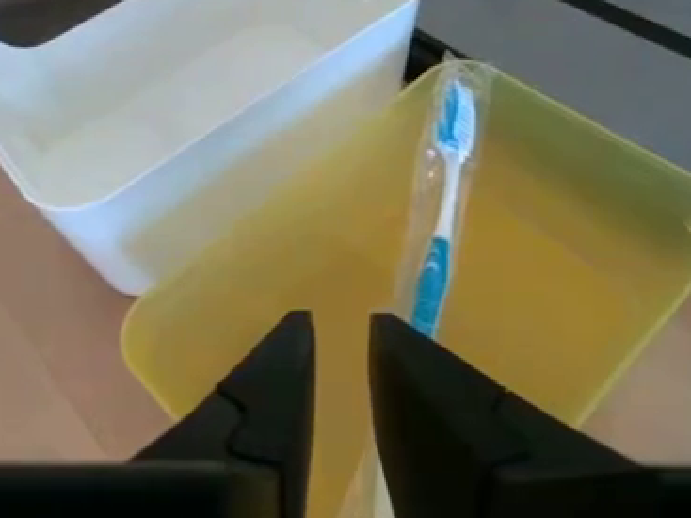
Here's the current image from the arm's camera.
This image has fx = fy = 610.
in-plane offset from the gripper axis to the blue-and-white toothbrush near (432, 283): Right 4.3 centimetres; down 4.2 centimetres.
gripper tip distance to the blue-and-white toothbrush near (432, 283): 12.8 centimetres.
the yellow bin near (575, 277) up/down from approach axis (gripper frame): Down 5.5 centimetres.
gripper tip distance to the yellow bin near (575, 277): 19.5 centimetres.
